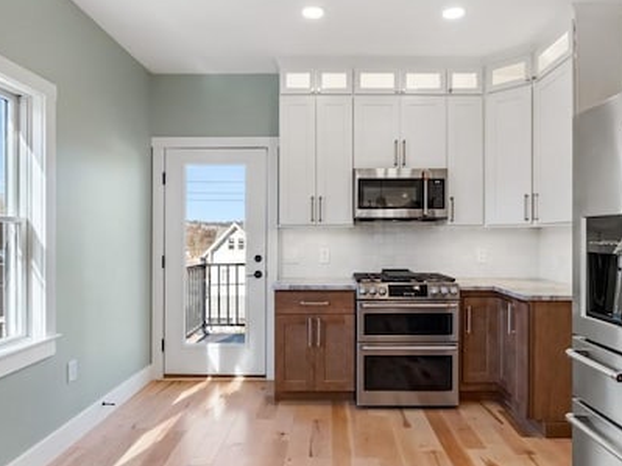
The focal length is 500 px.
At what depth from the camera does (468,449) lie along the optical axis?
2.87 meters

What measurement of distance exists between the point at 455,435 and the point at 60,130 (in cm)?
304

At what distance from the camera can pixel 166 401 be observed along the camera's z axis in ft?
12.5

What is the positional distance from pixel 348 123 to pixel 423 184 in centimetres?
78

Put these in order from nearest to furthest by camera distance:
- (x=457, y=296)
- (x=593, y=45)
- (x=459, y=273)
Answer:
(x=593, y=45) < (x=457, y=296) < (x=459, y=273)

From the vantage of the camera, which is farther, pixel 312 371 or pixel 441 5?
pixel 312 371

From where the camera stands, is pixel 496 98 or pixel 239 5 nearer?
pixel 239 5

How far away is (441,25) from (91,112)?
2432mm

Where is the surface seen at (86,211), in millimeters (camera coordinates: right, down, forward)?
(-1451, -139, 3281)

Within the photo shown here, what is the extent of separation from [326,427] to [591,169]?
2.33 metres

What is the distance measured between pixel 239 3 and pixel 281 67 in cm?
98

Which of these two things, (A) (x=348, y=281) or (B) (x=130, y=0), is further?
(A) (x=348, y=281)

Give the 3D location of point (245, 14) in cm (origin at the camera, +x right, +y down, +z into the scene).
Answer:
(-42, -141, 324)

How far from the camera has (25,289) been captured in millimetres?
2755

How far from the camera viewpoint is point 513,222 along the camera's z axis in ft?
12.4

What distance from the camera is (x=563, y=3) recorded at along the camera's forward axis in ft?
9.91

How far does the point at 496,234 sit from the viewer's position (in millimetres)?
4277

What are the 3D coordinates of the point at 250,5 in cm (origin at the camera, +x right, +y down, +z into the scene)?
(-37, -141, 310)

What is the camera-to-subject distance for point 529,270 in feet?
13.9

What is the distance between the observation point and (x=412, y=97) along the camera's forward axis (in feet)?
13.2

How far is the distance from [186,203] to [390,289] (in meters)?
2.00

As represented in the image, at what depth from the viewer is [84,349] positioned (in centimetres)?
325

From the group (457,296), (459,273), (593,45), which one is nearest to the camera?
(593,45)
